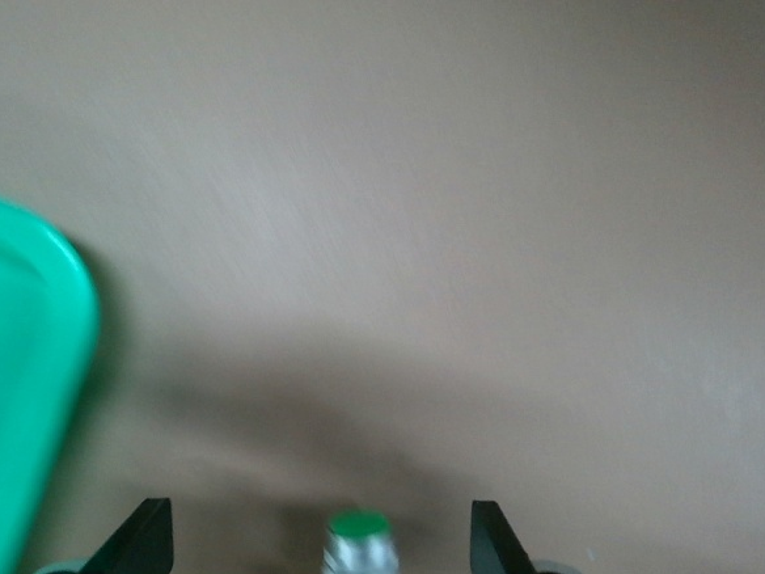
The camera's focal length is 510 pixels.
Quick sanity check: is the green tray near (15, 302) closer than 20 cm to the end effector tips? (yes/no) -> yes
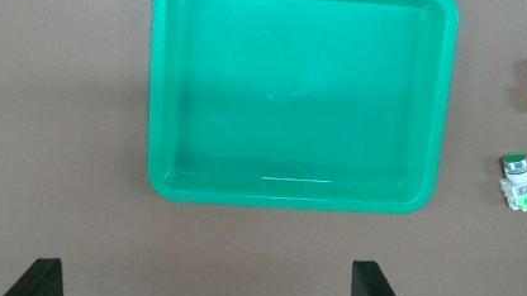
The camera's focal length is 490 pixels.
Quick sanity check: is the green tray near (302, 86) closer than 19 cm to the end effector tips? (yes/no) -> no
